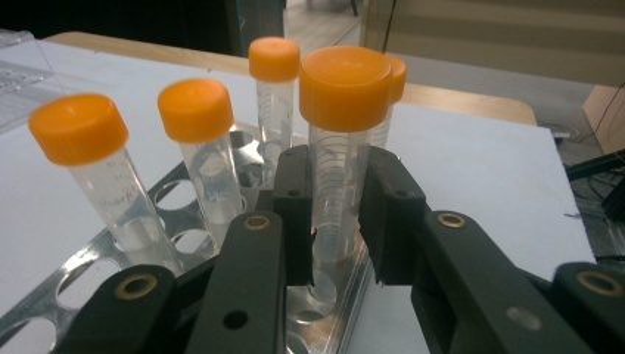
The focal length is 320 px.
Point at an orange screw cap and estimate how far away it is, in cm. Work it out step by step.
Pixel: (193, 101)
Edges: (163, 117), (230, 104)
Apparent size = sqrt((230 - 163)^2 + (117 - 104)^2) = 68 px
Actual size: about 1.9 cm
Depth = focal length * actual size / apparent size = 320 * 1.9 / 68 = 8.9 cm
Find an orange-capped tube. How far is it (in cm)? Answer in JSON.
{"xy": [77, 126], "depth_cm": 8.1}
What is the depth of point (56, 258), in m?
0.202
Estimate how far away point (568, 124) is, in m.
1.610
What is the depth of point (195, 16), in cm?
138.8
